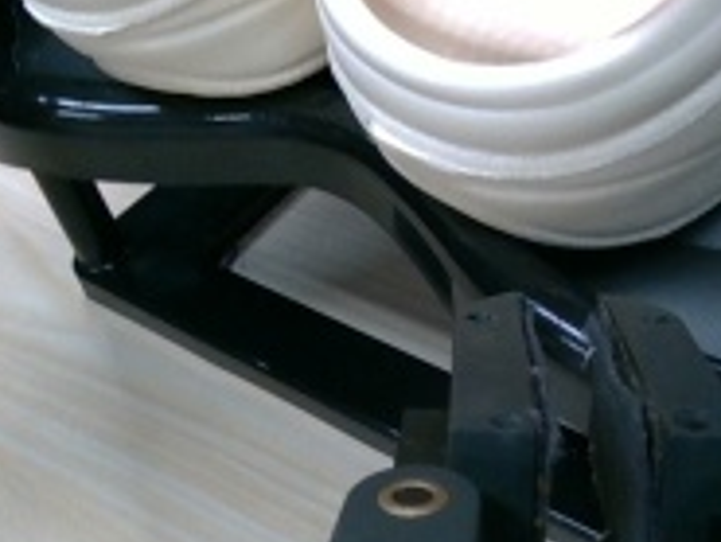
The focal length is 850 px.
The spot at (333, 493) nearer to the lens than the spot at (33, 337)?
Yes.

the depth at the spot at (165, 150)? (in centimeters)
Its depth is about 20.8 cm.

What's the as-the-crow-flies distance from the spot at (37, 352) to the spot at (165, 150)? (in centimeters)
Looks like 13.7 cm.

